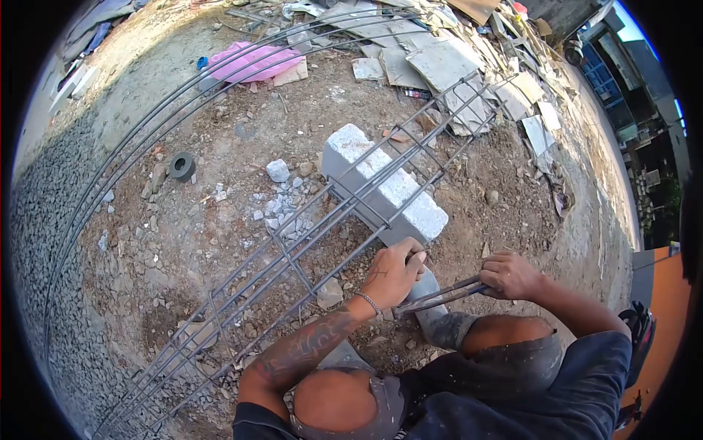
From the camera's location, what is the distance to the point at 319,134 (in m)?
0.619

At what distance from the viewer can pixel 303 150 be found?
61.0cm

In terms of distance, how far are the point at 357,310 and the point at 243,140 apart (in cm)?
59.1

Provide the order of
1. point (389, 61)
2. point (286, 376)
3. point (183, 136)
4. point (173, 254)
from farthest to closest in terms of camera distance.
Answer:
point (389, 61) > point (183, 136) > point (173, 254) > point (286, 376)

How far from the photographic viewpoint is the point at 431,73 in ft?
2.074

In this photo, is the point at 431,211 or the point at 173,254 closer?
the point at 431,211

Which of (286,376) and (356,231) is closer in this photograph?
(286,376)

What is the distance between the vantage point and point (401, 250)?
0.320m

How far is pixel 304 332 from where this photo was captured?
0.906 ft

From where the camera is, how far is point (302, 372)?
25.4cm

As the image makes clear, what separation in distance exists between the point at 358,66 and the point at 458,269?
30.28 inches

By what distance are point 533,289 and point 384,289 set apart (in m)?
0.249

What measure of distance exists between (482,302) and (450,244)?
235mm

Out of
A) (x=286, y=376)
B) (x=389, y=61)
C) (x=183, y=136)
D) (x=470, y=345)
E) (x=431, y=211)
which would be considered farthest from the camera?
(x=389, y=61)

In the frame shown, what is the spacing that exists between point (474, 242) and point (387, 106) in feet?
1.713

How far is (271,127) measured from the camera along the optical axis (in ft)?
1.988

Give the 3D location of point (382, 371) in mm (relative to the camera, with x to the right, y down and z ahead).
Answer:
(79, 408, 539)

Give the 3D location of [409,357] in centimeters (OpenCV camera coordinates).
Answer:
(16.0, 37.8, 55.7)

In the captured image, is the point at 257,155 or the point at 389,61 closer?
the point at 257,155

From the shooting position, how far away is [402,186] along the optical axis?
1.377ft

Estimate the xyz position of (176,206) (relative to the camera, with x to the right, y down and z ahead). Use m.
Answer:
(-0.523, -0.061, 0.511)

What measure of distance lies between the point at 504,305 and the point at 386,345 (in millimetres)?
458

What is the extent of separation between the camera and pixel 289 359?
25.4 cm
